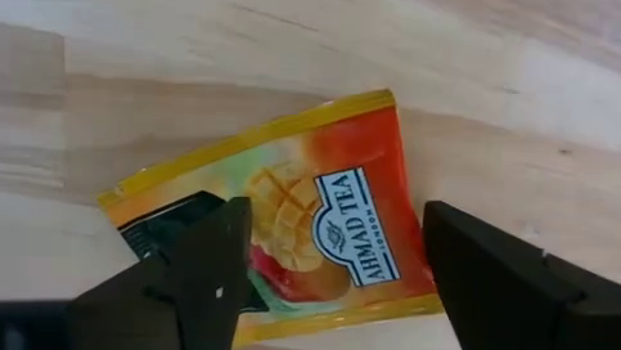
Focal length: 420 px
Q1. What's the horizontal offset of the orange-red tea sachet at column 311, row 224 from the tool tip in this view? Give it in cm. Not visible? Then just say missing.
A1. 0.8 centimeters to the left.

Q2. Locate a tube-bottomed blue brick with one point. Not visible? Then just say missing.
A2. missing

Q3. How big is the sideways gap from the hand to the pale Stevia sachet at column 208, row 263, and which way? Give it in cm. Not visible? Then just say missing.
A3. missing

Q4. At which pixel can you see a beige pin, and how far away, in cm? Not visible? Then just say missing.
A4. missing

